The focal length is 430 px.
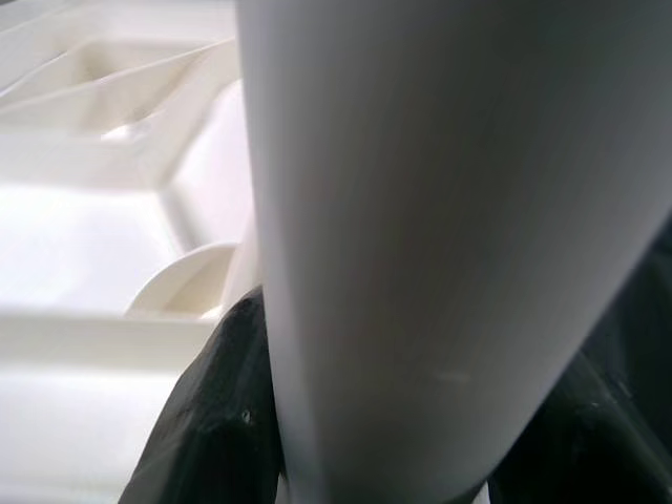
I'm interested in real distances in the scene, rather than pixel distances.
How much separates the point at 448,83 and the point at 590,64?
0.01 m

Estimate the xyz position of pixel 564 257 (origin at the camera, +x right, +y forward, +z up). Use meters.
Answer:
(0.031, 0.057, -0.002)

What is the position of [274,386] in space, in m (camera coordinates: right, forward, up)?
(-0.009, 0.062, -0.020)

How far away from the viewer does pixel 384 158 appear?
0.05 metres

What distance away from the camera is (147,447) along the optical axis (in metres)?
0.06

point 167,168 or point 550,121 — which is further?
point 167,168

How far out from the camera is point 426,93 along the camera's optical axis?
4.5 centimetres

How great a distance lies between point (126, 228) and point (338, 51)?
17.9cm

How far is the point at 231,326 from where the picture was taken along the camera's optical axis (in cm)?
6.6

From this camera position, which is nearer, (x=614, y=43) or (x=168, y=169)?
(x=614, y=43)

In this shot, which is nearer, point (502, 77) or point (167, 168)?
point (502, 77)

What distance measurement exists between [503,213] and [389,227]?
14 millimetres

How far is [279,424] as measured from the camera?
0.204 feet

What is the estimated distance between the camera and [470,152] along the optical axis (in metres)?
0.05

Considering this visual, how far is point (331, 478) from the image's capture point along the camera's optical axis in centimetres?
6.1

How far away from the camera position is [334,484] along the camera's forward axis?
62 millimetres

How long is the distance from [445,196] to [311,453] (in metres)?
0.04

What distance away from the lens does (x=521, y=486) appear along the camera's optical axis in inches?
2.34

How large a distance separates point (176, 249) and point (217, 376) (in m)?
0.13

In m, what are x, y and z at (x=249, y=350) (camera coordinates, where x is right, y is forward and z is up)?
(-0.013, 0.062, -0.015)
